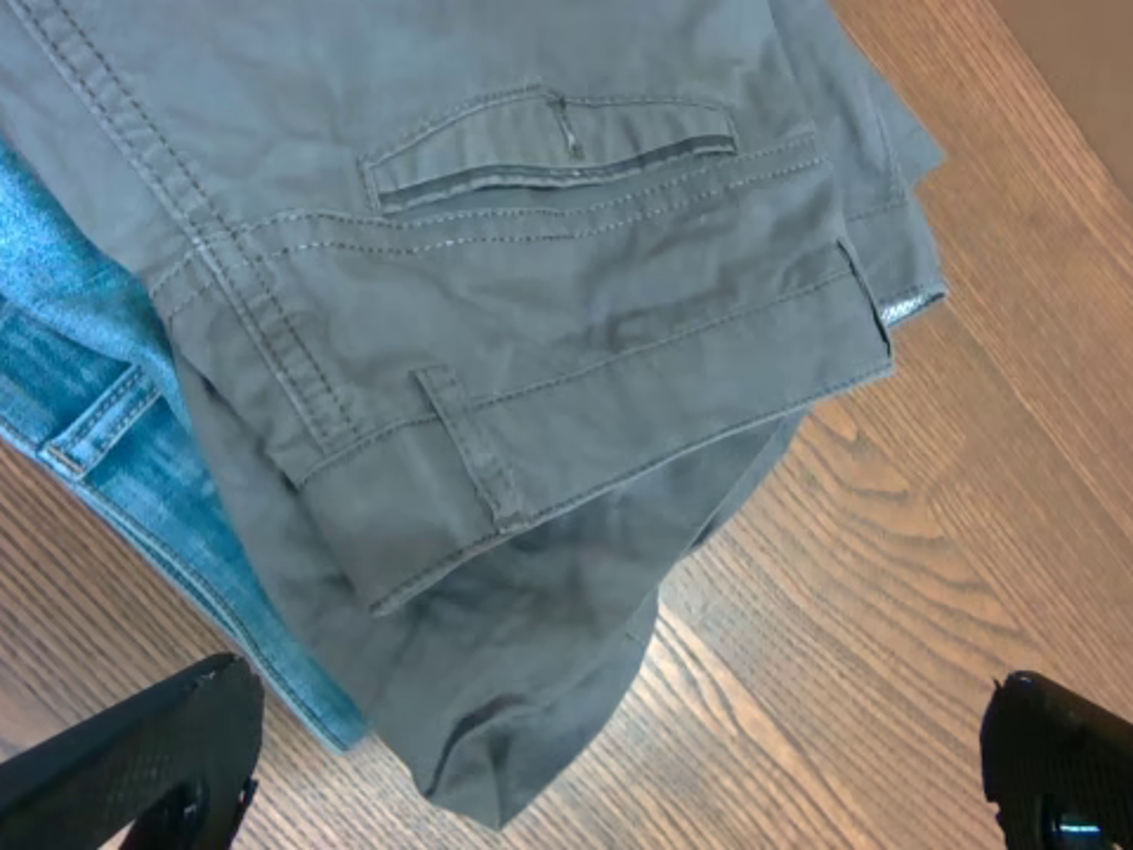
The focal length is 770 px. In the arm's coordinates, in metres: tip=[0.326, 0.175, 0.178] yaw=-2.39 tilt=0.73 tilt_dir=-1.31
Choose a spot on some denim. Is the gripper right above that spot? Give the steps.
Denim: at (15, 308)
Spot straight below the gripper: (453, 627)
Error right in the image ≈ -0.113 m
Error up in the image ≈ 0.081 m
Image right, in the arm's axes = (cos(yaw), sin(yaw)) = (cos(-2.39), sin(-2.39)) = (-0.731, -0.683)
Image up, in the arm's axes = (-sin(yaw), cos(yaw)) = (0.683, -0.731)
Move = error right * image right + error up * image up = -0.113 * (-0.731, -0.683) + 0.081 * (0.683, -0.731) = (0.138, 0.018) m
Target = tip + move = (0.326, 0.175) + (0.138, 0.018) = (0.464, 0.193) m
Distance to move = sqrt(0.138^2 + 0.018^2) = 0.139 m
Lined up (within 0.02 m)? 0.139 >= 0.02, so no
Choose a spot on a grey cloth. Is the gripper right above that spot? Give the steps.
Grey cloth: at (518, 232)
Spot straight below the gripper: (453, 627)
Error right in the image ≈ 0.013 m
Error up in the image ≈ 0.109 m
Image right, in the arm's axes = (cos(yaw), sin(yaw)) = (cos(-2.39), sin(-2.39)) = (-0.731, -0.683)
Image up, in the arm's axes = (-sin(yaw), cos(yaw)) = (0.683, -0.731)
Move = error right * image right + error up * image up = 0.013 * (-0.731, -0.683) + 0.109 * (0.683, -0.731) = (0.065, -0.089) m
Target = tip + move = (0.326, 0.175) + (0.065, -0.089) = (0.391, 0.086) m
Distance to move = sqrt(0.065^2 + (-0.089)^2) = 0.110 m
Lined up (within 0.02 m)? 0.110 >= 0.02, so no
